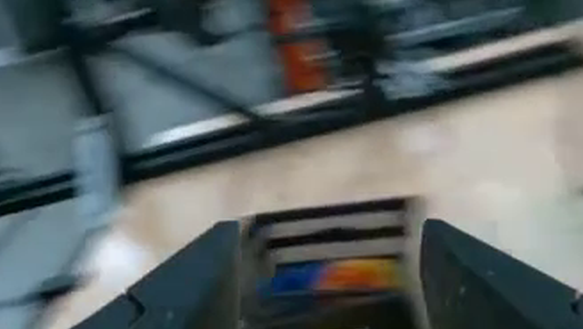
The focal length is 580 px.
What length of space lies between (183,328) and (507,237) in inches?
17.40

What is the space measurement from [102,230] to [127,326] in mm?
666

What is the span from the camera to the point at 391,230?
47.7 cm

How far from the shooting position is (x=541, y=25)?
2397 mm

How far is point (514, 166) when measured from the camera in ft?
1.822

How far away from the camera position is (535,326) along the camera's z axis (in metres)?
0.069

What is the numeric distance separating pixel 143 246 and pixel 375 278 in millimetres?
289

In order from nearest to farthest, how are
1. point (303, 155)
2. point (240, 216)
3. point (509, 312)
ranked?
point (509, 312) < point (240, 216) < point (303, 155)

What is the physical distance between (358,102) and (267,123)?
12.3 cm

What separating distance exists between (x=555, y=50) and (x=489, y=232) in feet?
1.196

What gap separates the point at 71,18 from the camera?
0.707 meters

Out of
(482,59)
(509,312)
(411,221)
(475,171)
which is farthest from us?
(482,59)

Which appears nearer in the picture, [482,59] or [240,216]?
[240,216]

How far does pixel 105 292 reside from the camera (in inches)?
22.23

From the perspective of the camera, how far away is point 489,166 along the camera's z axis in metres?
0.569

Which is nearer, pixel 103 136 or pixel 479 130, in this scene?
pixel 479 130

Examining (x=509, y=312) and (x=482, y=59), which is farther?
(x=482, y=59)

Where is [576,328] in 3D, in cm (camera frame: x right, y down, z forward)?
(3.2, 1.9, 6.7)

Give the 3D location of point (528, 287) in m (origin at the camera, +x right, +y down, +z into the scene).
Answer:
(0.032, 0.016, 0.078)

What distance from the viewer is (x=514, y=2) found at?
7.506 ft

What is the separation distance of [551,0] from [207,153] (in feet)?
7.843

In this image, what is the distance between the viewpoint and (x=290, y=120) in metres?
0.763

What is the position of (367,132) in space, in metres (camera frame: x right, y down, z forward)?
(0.093, -0.040, 0.722)
